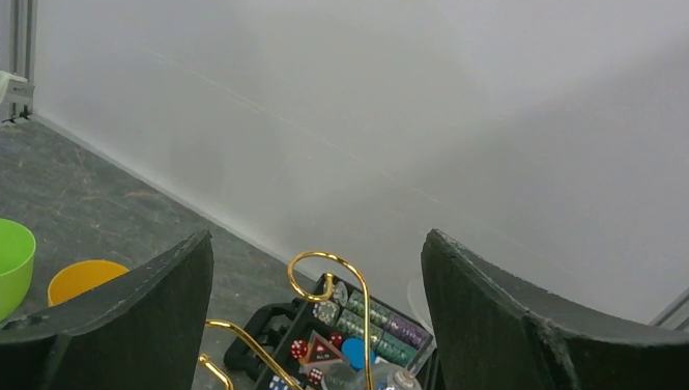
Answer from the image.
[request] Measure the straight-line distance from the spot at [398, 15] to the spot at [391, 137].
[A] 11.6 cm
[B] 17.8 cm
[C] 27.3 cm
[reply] B
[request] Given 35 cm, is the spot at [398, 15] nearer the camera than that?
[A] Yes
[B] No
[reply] B
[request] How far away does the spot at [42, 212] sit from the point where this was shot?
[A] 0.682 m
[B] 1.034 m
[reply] A
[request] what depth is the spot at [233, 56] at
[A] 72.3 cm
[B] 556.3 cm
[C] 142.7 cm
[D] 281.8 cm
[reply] A
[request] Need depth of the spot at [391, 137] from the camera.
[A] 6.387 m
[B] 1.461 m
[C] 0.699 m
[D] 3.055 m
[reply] C
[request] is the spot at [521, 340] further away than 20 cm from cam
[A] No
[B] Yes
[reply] A
